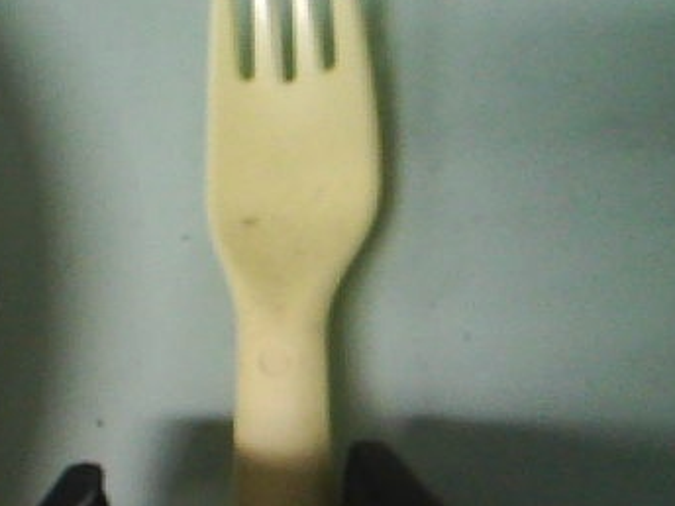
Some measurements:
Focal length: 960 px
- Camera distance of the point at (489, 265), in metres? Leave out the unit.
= 0.13
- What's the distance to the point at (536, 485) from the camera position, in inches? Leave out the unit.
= 5
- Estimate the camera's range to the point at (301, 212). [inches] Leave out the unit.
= 5
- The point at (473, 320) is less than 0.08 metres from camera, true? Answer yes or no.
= no
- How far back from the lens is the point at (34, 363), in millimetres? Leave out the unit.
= 143
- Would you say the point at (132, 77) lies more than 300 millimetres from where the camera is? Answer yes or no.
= no
